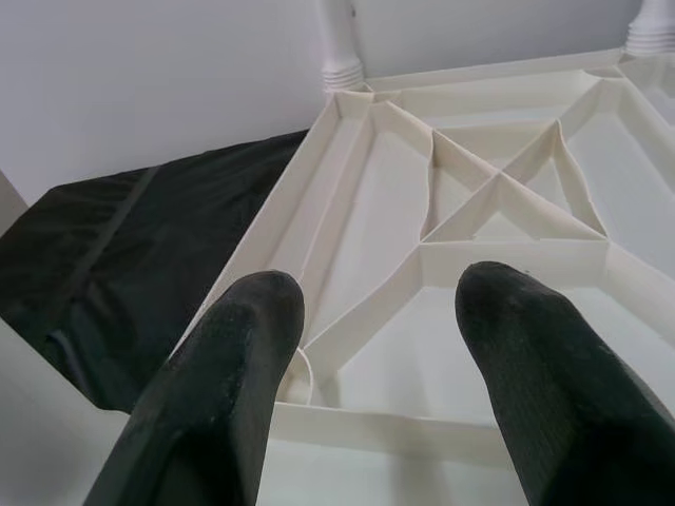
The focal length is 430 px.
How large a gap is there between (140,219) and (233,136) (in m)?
0.154

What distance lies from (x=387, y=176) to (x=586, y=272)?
182 millimetres

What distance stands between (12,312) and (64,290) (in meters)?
0.044

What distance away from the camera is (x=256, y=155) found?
51.3 centimetres

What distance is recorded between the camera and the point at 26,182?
1.792 feet

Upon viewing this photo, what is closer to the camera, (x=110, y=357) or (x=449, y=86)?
(x=110, y=357)

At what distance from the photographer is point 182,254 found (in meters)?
0.378

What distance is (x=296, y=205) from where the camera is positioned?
0.352m

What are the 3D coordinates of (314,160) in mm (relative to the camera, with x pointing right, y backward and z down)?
(-27, -406, -86)

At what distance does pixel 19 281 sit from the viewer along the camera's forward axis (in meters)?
0.408

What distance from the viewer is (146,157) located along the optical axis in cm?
53.8

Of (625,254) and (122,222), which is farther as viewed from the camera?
(122,222)

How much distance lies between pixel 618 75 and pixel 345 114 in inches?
10.52

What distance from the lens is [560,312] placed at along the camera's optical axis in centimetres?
7.1

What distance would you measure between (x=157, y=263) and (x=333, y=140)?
0.214m

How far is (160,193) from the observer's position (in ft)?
1.639

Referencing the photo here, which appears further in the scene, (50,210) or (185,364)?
(50,210)

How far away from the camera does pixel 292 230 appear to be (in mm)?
328

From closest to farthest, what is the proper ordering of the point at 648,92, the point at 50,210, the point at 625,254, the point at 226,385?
the point at 226,385, the point at 625,254, the point at 648,92, the point at 50,210

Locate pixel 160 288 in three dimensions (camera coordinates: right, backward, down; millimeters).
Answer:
(-149, -348, 30)

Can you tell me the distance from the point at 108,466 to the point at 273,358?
3.2 centimetres

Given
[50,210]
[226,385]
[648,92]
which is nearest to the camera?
[226,385]

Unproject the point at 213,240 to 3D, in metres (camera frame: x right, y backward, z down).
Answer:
(-0.116, -0.381, -0.010)
